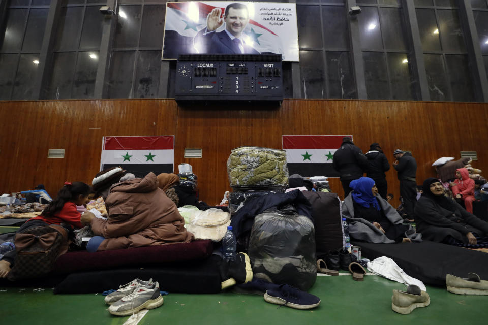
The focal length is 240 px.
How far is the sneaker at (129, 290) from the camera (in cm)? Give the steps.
Edge pixels: (104, 300), (151, 278)
Actual span across the view ≈ 35.5 cm
Span in the image = √((151 − 104)² + (300 − 278)²) = 52 px
Depth = focal length × actual span / span in the image = 240 × 35.5 / 52 = 163.8 cm
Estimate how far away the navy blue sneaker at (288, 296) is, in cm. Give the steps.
Edge pixels: (265, 291), (320, 304)
Actual span across the view ≈ 37.4 cm
Span in the image = √((320 − 265)² + (304 − 291)²) = 57 px
Depth = focal length × actual span / span in the image = 240 × 37.4 / 57 = 157.5 cm
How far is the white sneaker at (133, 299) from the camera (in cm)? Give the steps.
Edge pixels: (107, 310), (162, 294)
Actual span across the view ≈ 36.2 cm
Span in the image = √((162 − 107)² + (310 − 294)²) = 57 px
Depth = focal length × actual span / span in the image = 240 × 36.2 / 57 = 152.4 cm
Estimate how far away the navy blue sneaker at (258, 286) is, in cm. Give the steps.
Edge pixels: (232, 290), (279, 285)
Actual span across the view ≈ 34.8 cm
Span in the image = √((279 − 232)² + (290 − 285)²) = 47 px
Depth = focal length × actual span / span in the image = 240 × 34.8 / 47 = 177.7 cm
